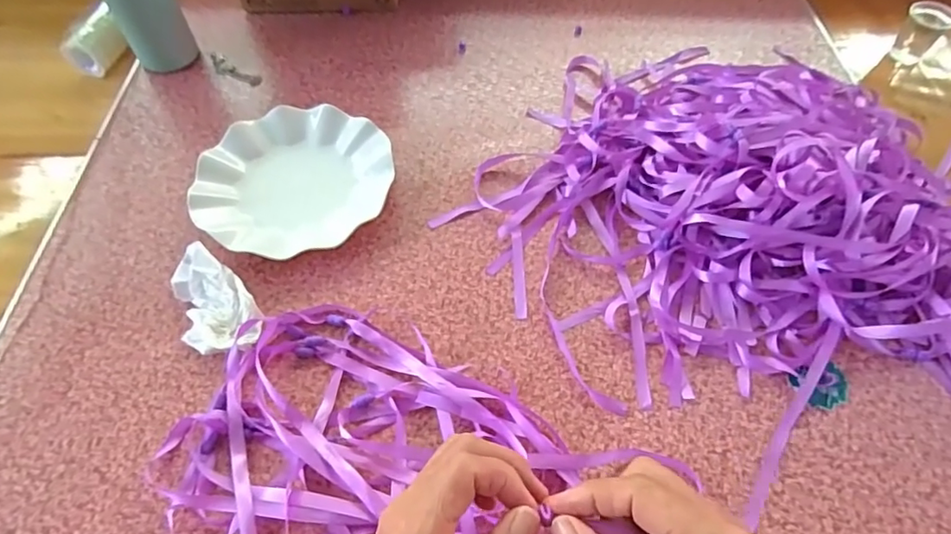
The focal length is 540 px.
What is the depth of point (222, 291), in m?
0.439
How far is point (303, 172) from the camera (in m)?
0.515
